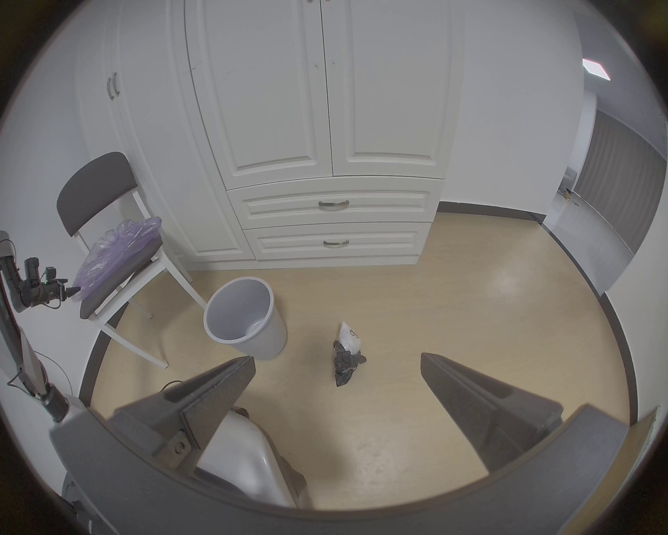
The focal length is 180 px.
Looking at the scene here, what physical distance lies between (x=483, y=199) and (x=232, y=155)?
5.424ft

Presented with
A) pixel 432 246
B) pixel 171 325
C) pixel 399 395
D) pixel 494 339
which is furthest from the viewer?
pixel 432 246

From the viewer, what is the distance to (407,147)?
1.571 ft

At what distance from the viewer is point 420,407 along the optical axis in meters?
0.455

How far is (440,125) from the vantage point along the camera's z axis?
41.1 cm

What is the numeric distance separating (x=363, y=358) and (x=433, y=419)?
31.3 cm

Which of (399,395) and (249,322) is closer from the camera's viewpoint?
(399,395)

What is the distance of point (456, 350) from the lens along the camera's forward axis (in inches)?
22.39

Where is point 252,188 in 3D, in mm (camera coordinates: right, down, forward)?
(-293, -286, 582)

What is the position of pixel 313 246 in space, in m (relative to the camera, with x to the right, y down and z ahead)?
(-0.087, -0.094, 0.789)

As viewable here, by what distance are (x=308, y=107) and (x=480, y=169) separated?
1262 millimetres

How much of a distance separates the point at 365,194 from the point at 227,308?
62.4cm

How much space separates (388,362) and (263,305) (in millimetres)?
494

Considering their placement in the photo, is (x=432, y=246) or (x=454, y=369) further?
(x=432, y=246)

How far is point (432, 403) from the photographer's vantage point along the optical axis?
458mm

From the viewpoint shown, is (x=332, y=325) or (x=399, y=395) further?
(x=332, y=325)

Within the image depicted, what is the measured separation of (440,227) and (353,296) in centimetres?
81.6

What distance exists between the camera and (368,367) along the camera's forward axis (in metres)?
0.566

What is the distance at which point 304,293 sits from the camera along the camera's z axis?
0.797 m

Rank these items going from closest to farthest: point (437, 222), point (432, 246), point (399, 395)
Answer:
point (399, 395), point (432, 246), point (437, 222)

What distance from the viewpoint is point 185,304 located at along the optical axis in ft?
2.526

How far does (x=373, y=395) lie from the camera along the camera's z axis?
0.501 metres

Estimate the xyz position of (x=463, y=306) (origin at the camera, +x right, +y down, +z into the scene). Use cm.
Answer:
(58.0, 17.0, 69.3)
